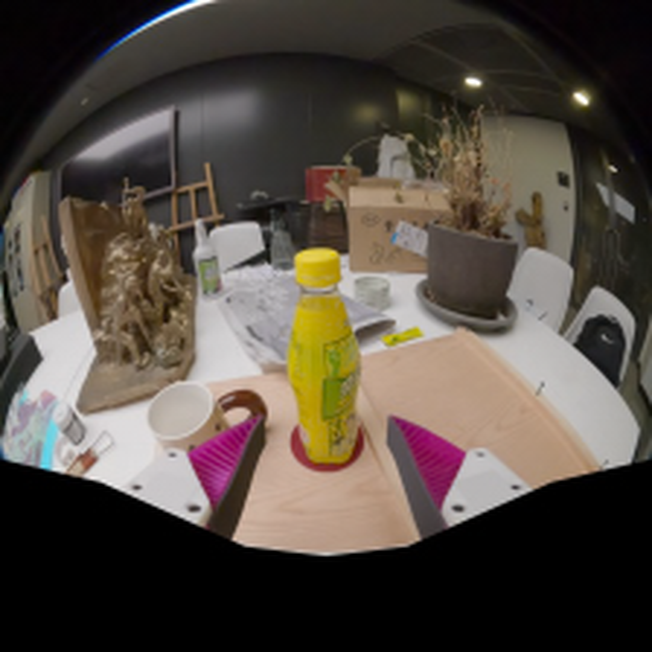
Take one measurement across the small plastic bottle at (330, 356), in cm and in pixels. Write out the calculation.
True size ≈ 5.4 cm
Opposite edges: (289, 356), (359, 356)
Apparent size = 359 - 289 = 70 px
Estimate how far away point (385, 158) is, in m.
1.85
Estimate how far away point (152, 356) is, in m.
0.38
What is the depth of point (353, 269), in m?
0.82
